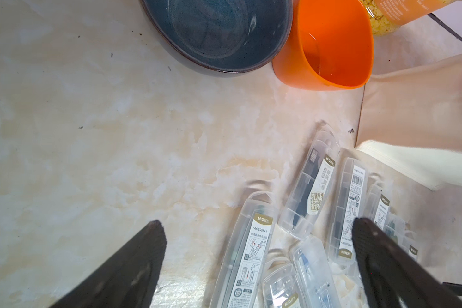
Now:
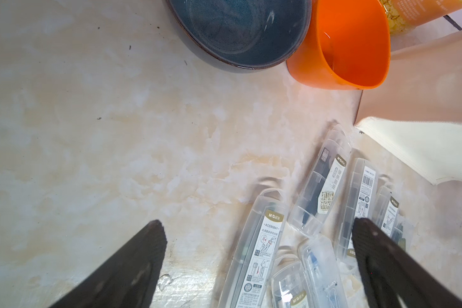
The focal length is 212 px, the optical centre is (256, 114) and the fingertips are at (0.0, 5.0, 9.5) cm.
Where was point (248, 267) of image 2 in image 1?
[237, 272]
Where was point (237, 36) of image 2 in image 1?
[222, 40]
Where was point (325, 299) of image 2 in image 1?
[317, 300]
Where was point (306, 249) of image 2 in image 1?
[297, 250]
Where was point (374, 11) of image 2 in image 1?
[357, 13]
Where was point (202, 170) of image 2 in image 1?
[189, 175]
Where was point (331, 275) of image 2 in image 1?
[323, 276]
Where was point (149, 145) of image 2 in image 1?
[133, 152]
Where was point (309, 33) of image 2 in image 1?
[291, 36]
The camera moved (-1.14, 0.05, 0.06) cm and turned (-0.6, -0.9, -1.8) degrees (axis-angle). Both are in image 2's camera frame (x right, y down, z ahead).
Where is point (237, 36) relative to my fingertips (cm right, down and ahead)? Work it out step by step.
Match in image 1: (222, 40)
Lens distortion: small
Corrected for the turn = (222, 40) rotated by (0.6, 0.9, 1.8) degrees = (228, 37)
Disparity in x = 228 − 237 = -9 px, too small to triangulate
Depth ≈ 23.6 cm
Right of the camera ≈ -2.1 cm
Down from the camera ≈ -8.2 cm
From the fingertips = (right, down, depth) − fingertips = (-2.1, -8.2, 23.6) − (0.0, 5.0, 9.5) = (-2.1, -13.2, 14.1) cm
Would the fingertips close on that exact spot? no
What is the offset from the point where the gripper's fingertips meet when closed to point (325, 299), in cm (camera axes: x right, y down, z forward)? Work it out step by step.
Match in image 1: (317, 300)
Lens distortion: small, but non-square pixels can throw off triangulation
Depth ≈ 25.4 cm
Right of the camera ≈ 8.2 cm
Down from the camera ≈ 20.7 cm
From the fingertips = (right, down, depth) − fingertips = (8.2, 20.7, 25.4) − (0.0, 5.0, 9.5) = (8.2, 15.7, 15.9) cm
Would the fingertips close on that exact spot? no
